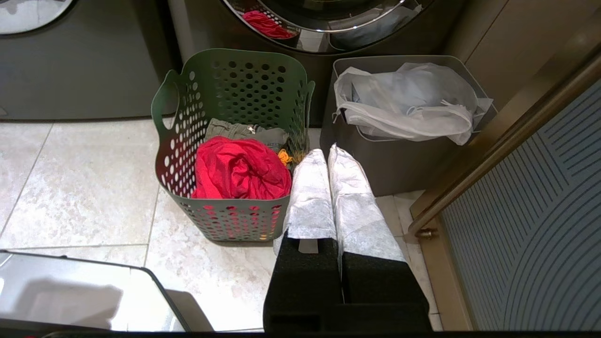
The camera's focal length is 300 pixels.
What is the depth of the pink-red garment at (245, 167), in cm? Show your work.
Real size ≈ 21.4 cm
Edge pixels: (195, 167), (285, 168)
Size in pixels = √((285 − 195)² + (168 − 167)²) = 90 px
Distance from the camera = focal length × real size / size in pixels = 300 × 21.4 / 90 = 71.3 cm
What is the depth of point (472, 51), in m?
0.78
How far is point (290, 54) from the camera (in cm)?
74.6
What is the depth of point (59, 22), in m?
0.65
